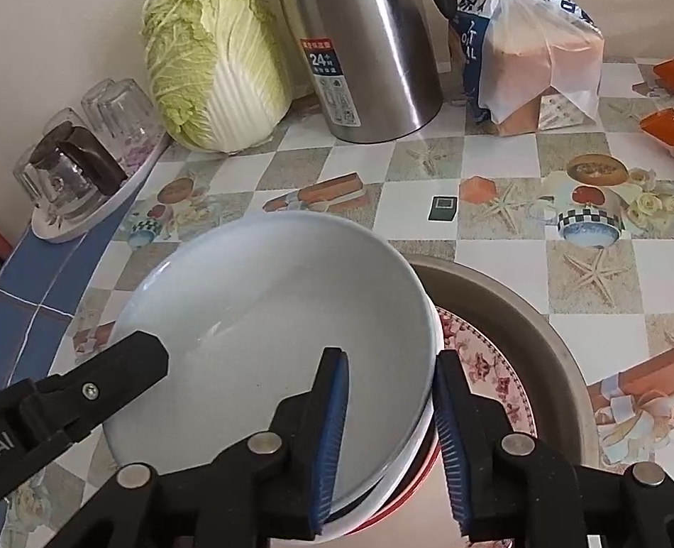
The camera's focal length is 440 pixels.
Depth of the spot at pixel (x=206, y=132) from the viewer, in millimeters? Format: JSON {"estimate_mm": 427}
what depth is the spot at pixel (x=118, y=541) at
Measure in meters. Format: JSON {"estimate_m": 0.053}
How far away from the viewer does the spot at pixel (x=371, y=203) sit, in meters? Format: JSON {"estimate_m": 0.365}
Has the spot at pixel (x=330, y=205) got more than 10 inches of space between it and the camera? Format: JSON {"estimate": true}
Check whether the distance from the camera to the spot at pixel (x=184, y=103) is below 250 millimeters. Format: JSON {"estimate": false}
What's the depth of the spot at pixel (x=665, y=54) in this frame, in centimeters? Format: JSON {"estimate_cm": 35.4}
